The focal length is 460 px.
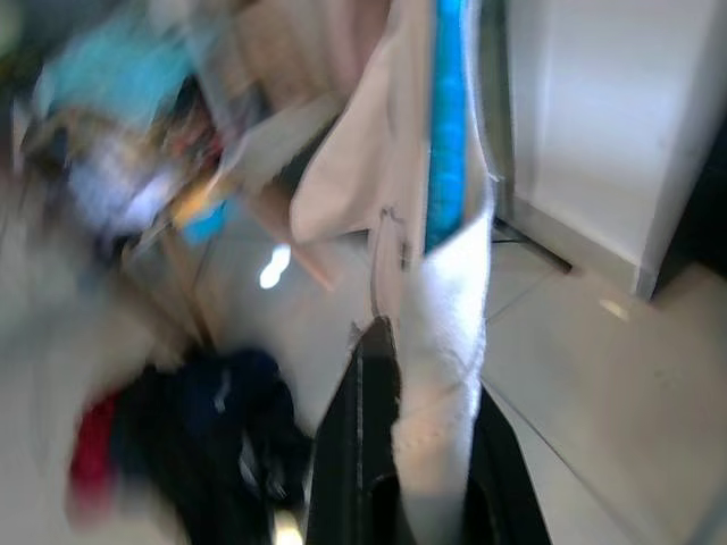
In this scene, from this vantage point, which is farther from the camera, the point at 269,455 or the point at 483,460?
the point at 269,455

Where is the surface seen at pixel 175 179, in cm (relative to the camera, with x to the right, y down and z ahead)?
(-35.4, -16.0, 86.6)

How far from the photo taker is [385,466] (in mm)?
62

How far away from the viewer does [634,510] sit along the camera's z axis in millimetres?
749

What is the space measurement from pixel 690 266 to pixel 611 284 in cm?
15.1

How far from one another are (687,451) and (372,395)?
937mm

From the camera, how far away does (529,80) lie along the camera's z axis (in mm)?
880

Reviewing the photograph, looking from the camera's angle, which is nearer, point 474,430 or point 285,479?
point 474,430

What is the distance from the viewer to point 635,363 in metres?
0.851

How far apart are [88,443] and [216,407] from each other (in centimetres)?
34.2

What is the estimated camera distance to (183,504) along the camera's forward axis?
83.0cm

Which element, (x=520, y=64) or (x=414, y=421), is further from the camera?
(x=520, y=64)

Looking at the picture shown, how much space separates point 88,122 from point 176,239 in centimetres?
28.8

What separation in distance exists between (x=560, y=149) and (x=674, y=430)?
550mm

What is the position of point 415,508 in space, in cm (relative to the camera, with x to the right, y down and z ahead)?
(0.7, 3.3, 6.1)

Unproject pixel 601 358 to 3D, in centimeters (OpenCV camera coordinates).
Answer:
(45.7, 17.9, 87.4)

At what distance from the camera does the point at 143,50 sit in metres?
0.822

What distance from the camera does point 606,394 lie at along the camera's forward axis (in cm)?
83.6

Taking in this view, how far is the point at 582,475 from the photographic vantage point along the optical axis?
781 millimetres

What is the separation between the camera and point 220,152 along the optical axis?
2.909 ft

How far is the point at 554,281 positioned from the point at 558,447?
14.42 inches
